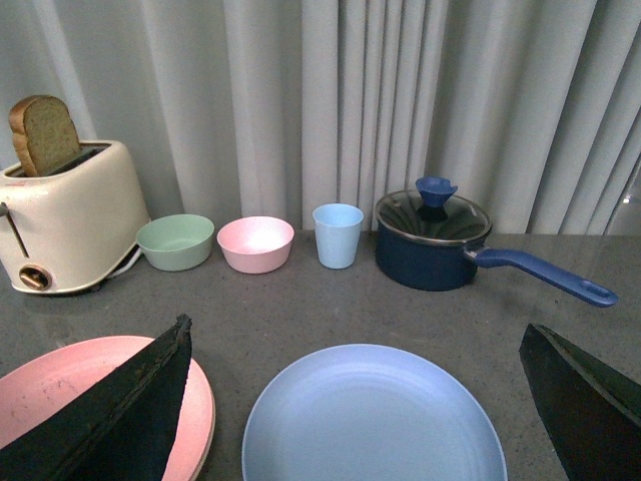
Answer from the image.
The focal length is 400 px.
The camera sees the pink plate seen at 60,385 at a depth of 15.7 in.
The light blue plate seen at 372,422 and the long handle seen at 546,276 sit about 10.1 in from each other.
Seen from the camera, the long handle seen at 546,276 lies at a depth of 17.7 in.
